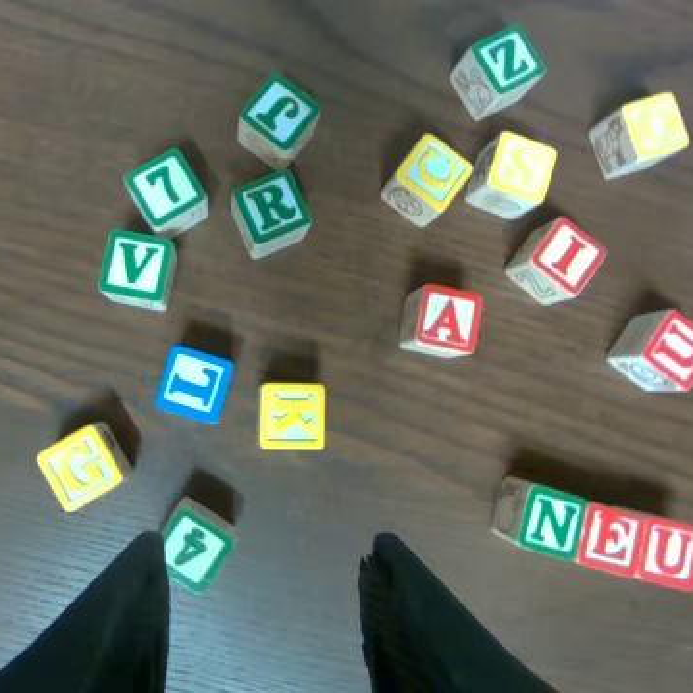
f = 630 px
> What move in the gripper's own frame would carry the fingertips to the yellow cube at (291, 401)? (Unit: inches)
0.6 in to the right, then 3.1 in down, then 7.0 in forward
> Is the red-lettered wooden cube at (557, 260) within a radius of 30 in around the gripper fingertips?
yes
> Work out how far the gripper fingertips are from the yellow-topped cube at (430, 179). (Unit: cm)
25.2 cm
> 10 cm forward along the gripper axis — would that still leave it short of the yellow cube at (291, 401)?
yes
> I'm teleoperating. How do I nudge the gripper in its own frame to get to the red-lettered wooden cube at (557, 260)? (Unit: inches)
5.7 in to the right, then 0.9 in down, then 8.7 in forward
